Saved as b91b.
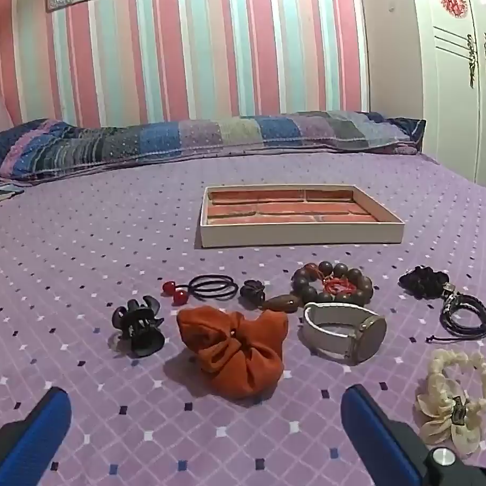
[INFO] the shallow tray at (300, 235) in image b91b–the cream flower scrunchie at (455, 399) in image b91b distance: 0.333 m
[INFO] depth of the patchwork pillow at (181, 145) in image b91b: 1.221 m
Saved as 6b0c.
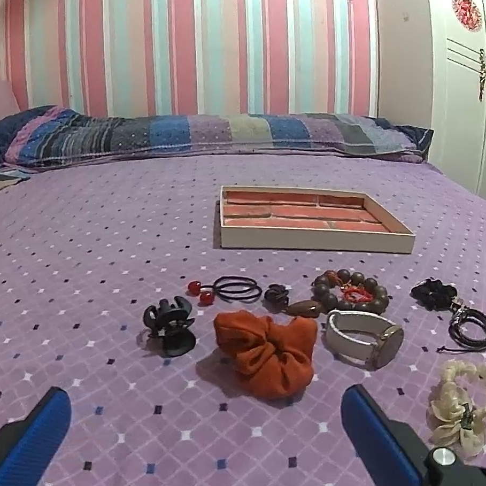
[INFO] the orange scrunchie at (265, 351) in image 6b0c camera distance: 0.257 m
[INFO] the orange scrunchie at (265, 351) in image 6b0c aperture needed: 0.079 m
